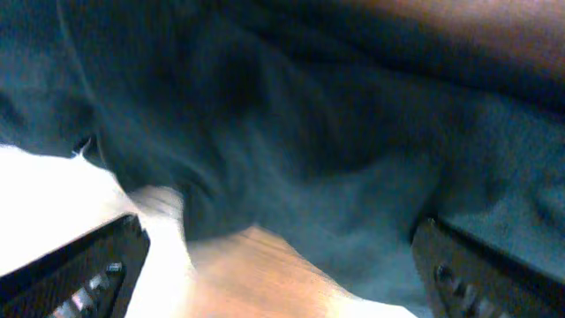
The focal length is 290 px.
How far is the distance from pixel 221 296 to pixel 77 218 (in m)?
0.130

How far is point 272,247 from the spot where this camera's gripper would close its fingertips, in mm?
92

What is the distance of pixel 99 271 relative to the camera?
7.9 cm

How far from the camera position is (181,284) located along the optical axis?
0.760ft

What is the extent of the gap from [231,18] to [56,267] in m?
0.101

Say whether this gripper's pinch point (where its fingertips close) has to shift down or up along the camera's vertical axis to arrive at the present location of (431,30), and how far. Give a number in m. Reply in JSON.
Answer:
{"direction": "up", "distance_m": 0.083}

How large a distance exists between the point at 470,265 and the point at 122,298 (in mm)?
97

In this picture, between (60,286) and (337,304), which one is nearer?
(60,286)

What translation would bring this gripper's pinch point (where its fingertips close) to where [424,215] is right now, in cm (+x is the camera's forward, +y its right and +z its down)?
(0.9, 5.3, -1.4)

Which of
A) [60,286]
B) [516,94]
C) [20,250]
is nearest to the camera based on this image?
[60,286]

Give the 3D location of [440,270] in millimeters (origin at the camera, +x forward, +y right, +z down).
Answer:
(79, 45, 31)

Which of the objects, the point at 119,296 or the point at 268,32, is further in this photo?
the point at 268,32

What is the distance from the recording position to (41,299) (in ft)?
0.202

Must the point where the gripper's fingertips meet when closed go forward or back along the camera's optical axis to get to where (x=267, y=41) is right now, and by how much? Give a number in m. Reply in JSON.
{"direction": "forward", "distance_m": 0.019}

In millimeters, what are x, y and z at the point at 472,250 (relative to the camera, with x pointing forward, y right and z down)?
(72, 49, 23)

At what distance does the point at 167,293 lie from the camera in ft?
0.800

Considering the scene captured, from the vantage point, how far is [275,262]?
0.190 m

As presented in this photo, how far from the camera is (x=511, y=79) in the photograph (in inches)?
4.21

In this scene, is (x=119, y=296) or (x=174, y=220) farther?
(x=174, y=220)

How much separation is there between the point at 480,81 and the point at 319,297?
0.159m

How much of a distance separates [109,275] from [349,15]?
0.124 metres

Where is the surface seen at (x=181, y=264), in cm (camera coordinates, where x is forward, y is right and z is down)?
(21.9, -7.5, 8.2)

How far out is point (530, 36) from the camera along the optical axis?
0.329ft

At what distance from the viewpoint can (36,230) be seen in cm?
25.2

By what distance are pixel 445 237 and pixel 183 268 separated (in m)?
0.197

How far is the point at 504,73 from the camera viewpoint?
10.7 cm

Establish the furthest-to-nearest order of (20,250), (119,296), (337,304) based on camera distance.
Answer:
(20,250)
(337,304)
(119,296)
